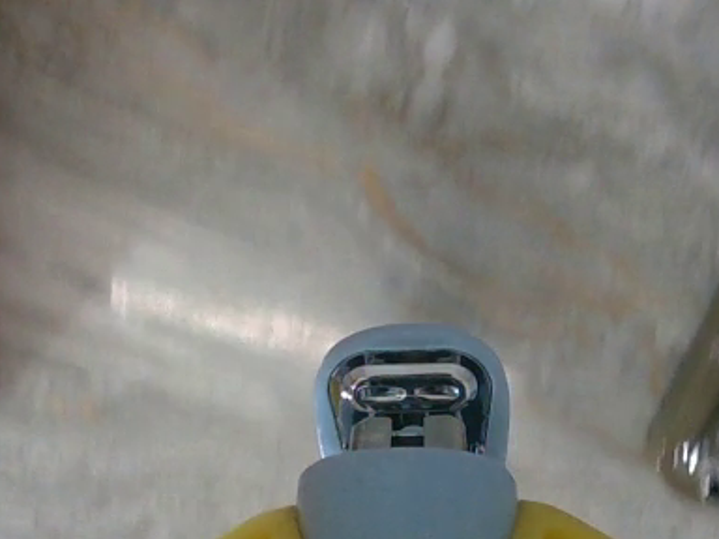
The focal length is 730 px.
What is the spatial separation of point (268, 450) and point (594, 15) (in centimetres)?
11.5

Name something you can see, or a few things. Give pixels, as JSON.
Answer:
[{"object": "stapler", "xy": [405, 435]}]

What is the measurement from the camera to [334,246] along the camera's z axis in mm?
149

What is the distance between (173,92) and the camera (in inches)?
5.56

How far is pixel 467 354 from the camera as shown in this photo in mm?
99

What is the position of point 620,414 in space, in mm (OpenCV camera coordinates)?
(57, 32, 156)

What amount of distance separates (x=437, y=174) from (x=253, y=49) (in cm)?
4.1

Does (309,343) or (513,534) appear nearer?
(513,534)

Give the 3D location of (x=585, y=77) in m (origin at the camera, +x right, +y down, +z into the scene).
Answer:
(0.041, -0.035, 0.131)

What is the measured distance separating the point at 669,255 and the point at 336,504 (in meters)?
0.093

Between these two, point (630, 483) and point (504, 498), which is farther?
point (630, 483)

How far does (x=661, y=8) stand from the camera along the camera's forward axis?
0.411 ft

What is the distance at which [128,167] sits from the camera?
148 mm

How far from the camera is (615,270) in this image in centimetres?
14.4

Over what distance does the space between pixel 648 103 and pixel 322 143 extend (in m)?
0.061

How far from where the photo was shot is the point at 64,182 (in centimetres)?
15.1

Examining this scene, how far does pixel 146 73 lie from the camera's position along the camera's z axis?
140mm

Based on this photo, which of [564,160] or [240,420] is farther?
[240,420]
